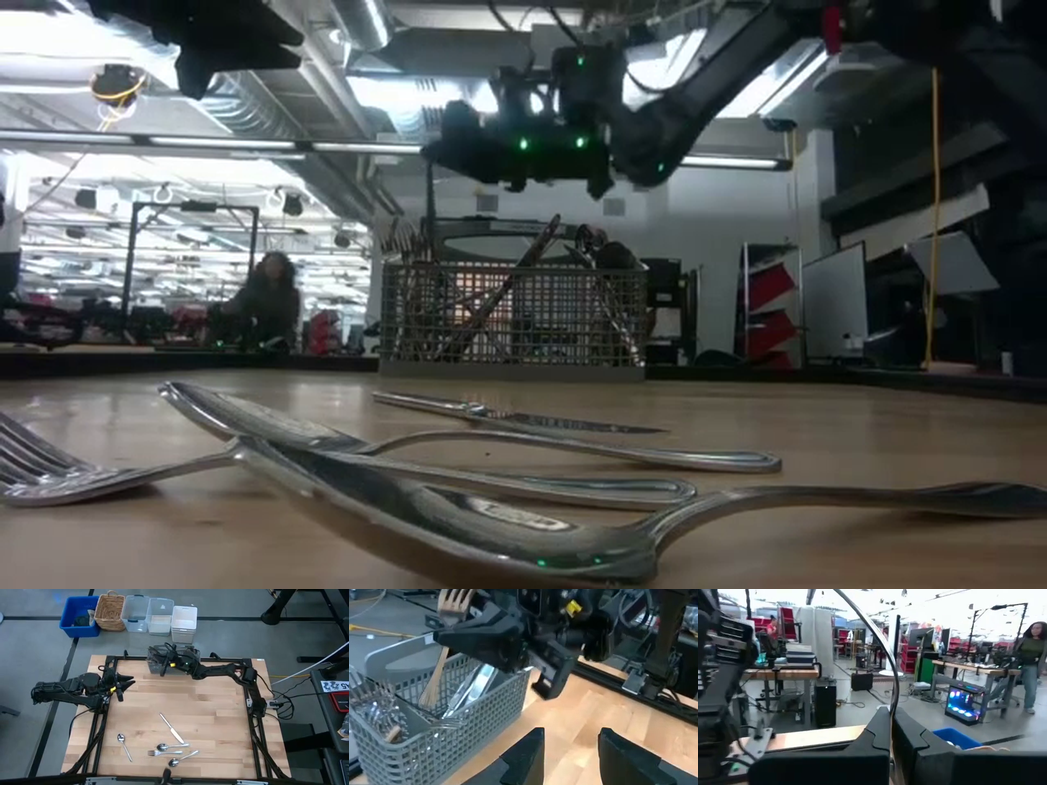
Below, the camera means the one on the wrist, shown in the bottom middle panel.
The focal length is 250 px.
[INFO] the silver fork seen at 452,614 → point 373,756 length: 0.198 m.
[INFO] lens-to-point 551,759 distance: 0.472 m.
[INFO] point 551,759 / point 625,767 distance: 0.419 m.
